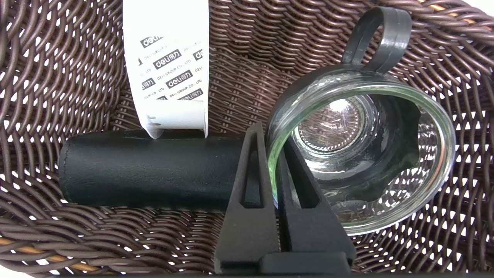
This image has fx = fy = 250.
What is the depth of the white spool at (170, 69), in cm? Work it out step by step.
Actual size: about 3.7 cm
Opposite edges: (127, 69), (208, 69)
Apparent size = 208 - 127 = 81 px
Distance = focal length * actual size / apparent size = 250 * 3.7 / 81 = 11.4 cm
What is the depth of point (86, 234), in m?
0.124
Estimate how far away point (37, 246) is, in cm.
10.7
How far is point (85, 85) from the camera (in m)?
0.171
